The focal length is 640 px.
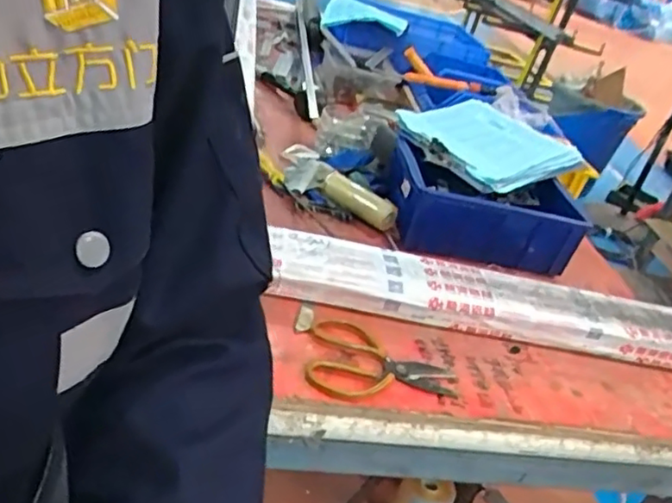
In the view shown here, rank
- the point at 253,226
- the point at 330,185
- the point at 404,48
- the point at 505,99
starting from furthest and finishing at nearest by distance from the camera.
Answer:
the point at 404,48, the point at 505,99, the point at 330,185, the point at 253,226

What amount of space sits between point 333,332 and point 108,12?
56.1 cm

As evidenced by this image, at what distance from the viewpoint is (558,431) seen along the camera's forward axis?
72.0 centimetres

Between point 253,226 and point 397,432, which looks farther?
point 397,432

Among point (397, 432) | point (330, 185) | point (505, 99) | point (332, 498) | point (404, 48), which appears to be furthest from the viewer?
point (404, 48)

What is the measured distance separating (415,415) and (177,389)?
411mm

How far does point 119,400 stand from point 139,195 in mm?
106

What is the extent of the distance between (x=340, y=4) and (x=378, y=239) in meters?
0.810

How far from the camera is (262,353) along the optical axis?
13.96 inches

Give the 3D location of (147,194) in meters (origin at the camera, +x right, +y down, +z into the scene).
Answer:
(-0.078, -0.024, 0.265)

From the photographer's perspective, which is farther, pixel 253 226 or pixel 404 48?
pixel 404 48

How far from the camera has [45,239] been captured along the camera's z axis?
0.763 ft

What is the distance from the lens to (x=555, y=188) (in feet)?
3.444

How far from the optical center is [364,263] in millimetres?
812

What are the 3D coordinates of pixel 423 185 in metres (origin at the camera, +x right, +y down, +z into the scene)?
(0.126, -0.095, 0.918)

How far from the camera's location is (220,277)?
12.89 inches

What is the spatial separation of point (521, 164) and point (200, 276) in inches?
34.21

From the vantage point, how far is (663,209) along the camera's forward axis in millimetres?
2623

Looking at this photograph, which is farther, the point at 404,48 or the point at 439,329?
the point at 404,48

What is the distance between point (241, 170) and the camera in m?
0.335

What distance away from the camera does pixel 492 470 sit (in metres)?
0.731

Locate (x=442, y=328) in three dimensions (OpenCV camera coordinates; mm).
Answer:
(134, 98, 805)

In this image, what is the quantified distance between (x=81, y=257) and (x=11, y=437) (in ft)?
0.287
